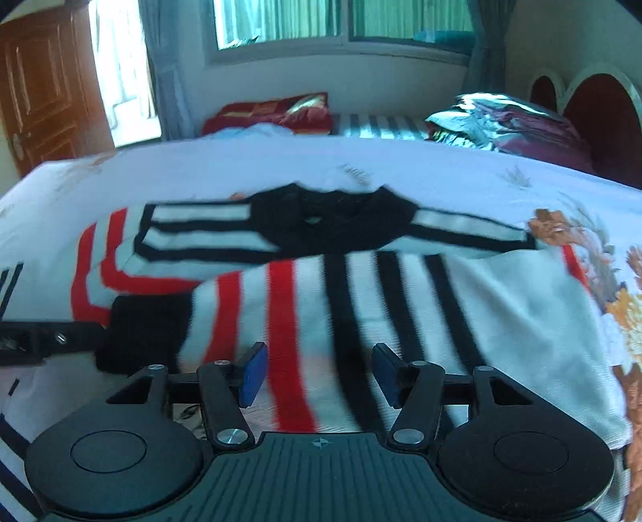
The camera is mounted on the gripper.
In three-dimensional space, how far apart are the spot at column 232, row 417 and the white sweater located at column 401, row 305?
14.8 cm
I'd like to know how much farther the spot at column 393, row 86 is than the white sweater located at column 401, row 305 from where the camera is.
123.5 cm
Camera-to-spot at column 192, row 188 range?
33.6 cm
Range to the spot at column 413, row 349?
16.6 cm
Is the spot at column 510, row 301 in excess of 11 cm from the lens?
yes
How far is the spot at column 469, row 44 from the spot at column 192, row 188?
198.0 cm
